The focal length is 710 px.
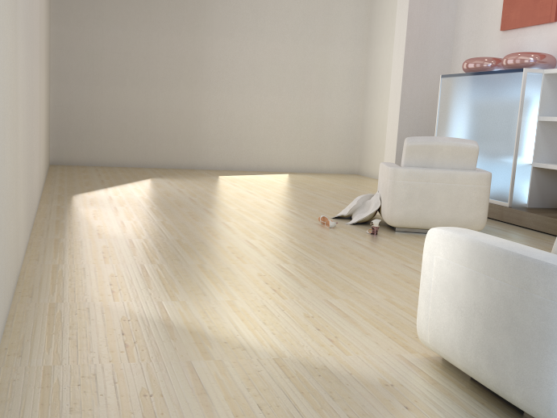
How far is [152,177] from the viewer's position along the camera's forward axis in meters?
10.3

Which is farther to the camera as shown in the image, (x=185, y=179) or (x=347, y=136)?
(x=347, y=136)

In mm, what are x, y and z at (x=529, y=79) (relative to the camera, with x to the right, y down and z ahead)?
(2509, -1289, 7365)

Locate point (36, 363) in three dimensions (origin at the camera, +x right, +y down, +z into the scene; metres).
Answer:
(-0.91, 0.58, 2.64)

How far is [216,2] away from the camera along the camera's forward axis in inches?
471

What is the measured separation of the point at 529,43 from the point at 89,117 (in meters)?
6.77

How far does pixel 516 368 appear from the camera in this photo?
7.69ft

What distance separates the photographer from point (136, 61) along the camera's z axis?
11718mm

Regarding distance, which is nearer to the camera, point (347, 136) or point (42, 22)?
point (42, 22)

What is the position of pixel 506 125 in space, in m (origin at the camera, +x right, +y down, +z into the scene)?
(2.35, -0.86, 7.58)

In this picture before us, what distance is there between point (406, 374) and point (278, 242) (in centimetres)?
284

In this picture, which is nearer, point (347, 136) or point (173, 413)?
point (173, 413)

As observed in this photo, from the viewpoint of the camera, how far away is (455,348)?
8.86ft

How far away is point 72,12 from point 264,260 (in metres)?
8.02

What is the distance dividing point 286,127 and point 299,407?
34.2 ft

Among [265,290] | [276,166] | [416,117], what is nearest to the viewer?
[265,290]

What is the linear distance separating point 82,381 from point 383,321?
5.22ft

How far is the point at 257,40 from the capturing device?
12239 millimetres

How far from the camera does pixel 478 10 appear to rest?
9.40 m

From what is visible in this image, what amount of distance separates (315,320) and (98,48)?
918cm

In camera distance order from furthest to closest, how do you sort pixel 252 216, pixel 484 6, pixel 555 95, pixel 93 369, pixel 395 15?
pixel 395 15, pixel 484 6, pixel 555 95, pixel 252 216, pixel 93 369

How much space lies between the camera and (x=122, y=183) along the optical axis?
30.4 feet

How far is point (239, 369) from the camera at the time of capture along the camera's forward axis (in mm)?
2728
